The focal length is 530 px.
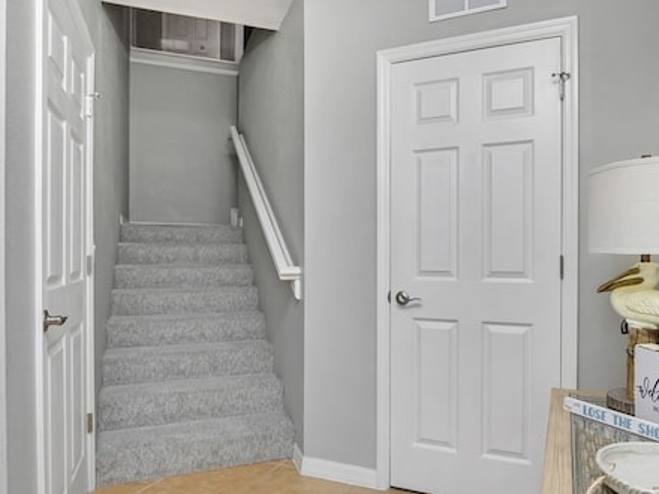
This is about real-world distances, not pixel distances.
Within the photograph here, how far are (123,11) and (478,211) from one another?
312 cm

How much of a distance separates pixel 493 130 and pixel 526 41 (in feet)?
1.28

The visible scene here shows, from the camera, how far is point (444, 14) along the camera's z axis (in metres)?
2.36

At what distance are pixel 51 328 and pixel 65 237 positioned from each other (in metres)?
0.38

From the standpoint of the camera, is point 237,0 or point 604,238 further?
point 237,0

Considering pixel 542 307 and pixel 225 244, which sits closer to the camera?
pixel 542 307

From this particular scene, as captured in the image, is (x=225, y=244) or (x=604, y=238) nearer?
(x=604, y=238)

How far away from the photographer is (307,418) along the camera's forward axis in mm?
2675

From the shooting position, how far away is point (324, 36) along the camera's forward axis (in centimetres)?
266

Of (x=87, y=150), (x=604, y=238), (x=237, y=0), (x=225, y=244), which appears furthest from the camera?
(x=225, y=244)

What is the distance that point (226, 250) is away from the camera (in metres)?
4.16

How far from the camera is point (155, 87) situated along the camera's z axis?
16.6ft

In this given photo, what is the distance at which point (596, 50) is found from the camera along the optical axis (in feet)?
6.74

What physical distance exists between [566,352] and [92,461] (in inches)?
86.0

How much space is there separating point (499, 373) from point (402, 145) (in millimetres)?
1119

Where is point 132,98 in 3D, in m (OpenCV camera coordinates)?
(-1.79, -1.36, 4.99)

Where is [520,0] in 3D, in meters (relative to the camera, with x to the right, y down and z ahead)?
(0.81, -1.04, 2.20)

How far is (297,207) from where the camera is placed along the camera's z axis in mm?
2832

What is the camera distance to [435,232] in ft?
7.84

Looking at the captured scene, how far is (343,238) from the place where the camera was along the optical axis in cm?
260

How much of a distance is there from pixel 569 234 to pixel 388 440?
4.12 feet

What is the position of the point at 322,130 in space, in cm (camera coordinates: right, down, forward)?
(-3, -58, 266)

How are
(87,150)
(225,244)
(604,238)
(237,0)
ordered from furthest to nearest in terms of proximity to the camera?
(225,244), (237,0), (87,150), (604,238)
